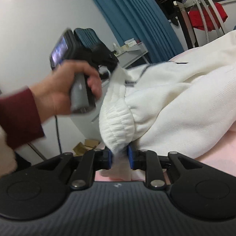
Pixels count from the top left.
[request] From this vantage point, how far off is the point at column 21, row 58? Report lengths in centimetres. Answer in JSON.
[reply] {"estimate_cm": 119}
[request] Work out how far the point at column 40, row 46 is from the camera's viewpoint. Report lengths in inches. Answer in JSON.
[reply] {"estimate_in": 53}
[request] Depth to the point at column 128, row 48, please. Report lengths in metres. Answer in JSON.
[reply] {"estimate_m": 1.74}
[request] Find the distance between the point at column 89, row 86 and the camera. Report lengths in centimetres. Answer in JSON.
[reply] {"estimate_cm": 22}
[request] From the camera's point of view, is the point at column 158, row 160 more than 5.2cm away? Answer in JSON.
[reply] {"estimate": true}
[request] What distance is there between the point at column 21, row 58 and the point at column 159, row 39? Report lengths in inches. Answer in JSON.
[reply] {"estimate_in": 71}
